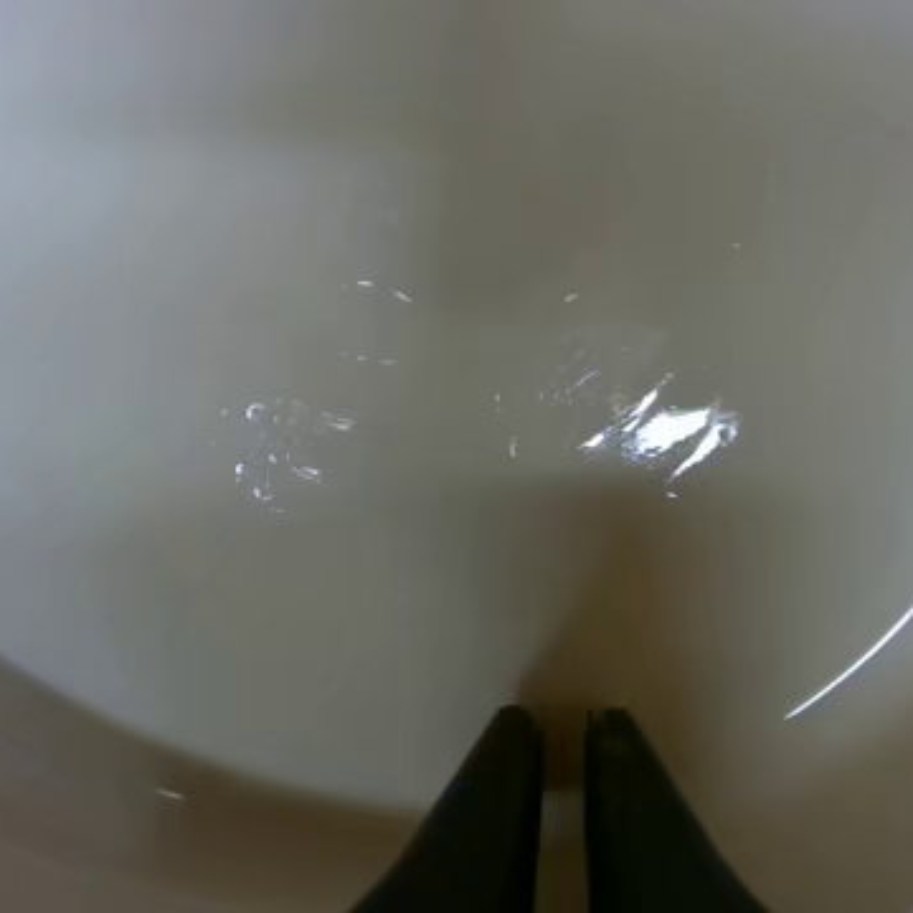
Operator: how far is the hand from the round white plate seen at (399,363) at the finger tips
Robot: 1.9 inches
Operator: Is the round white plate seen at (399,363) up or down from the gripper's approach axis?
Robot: up
